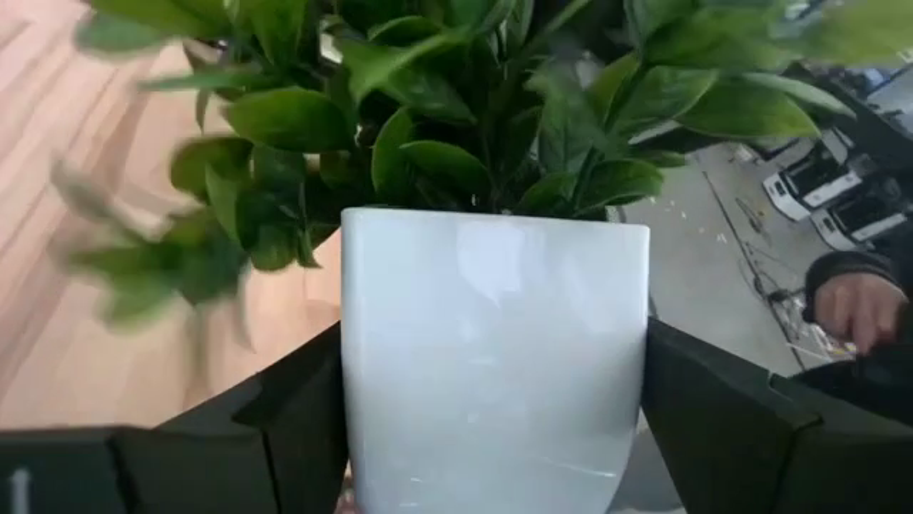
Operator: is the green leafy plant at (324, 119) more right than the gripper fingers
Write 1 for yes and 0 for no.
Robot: 0
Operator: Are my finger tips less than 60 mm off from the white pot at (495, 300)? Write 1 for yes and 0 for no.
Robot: 1
